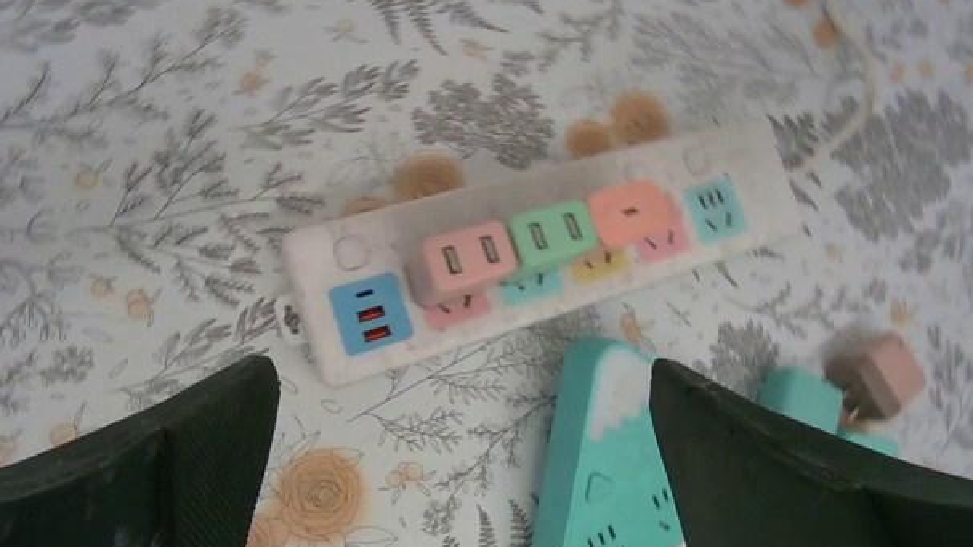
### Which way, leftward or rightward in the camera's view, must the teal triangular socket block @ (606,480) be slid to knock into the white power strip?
leftward

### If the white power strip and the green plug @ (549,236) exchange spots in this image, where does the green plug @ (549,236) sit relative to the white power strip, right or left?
left

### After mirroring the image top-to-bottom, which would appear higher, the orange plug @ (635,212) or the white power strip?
the white power strip

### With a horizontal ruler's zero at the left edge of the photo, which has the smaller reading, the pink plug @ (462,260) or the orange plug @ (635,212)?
the pink plug

